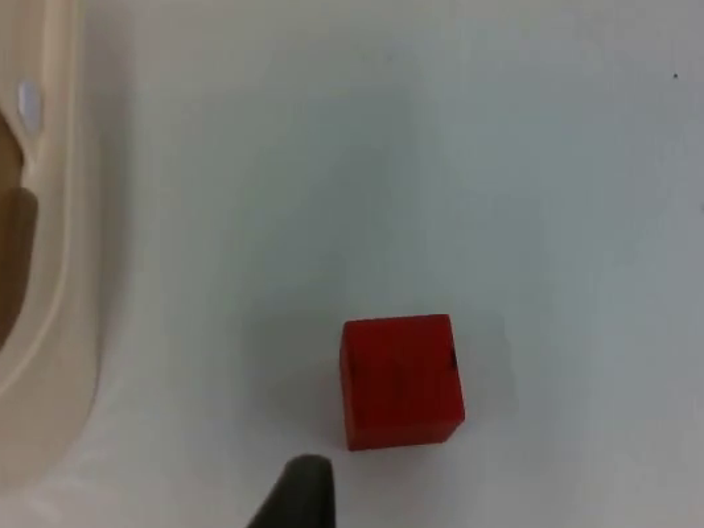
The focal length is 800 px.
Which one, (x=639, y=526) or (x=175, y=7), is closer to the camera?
(x=639, y=526)

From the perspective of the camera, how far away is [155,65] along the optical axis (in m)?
0.478

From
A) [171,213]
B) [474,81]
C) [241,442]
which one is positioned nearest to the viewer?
[241,442]

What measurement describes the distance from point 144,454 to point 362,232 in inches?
6.29

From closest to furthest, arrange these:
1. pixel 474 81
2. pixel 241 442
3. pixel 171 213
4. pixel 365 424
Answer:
pixel 365 424, pixel 241 442, pixel 171 213, pixel 474 81

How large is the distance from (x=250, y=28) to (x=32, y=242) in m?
0.262

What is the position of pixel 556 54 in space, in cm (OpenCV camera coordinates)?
(12.6, -12.9, 50.2)

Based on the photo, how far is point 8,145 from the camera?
0.279m

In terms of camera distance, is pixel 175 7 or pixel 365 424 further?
pixel 175 7

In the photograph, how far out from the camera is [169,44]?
1.594 ft

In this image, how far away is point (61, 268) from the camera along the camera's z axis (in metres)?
0.274

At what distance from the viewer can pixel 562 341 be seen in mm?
417

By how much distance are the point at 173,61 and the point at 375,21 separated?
125mm

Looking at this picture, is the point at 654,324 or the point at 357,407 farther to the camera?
the point at 654,324

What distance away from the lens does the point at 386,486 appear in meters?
0.378

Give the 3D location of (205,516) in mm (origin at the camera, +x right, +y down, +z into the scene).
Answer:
(-67, 116, 367)

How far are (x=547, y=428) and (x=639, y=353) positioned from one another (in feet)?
0.220

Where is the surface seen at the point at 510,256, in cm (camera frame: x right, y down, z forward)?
(8.6, -0.4, 43.8)

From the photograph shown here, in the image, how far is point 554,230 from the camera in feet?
1.466

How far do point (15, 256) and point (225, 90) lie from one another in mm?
228

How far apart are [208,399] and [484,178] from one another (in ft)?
0.645

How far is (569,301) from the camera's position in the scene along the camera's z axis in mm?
428

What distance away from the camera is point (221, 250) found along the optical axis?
0.428 meters
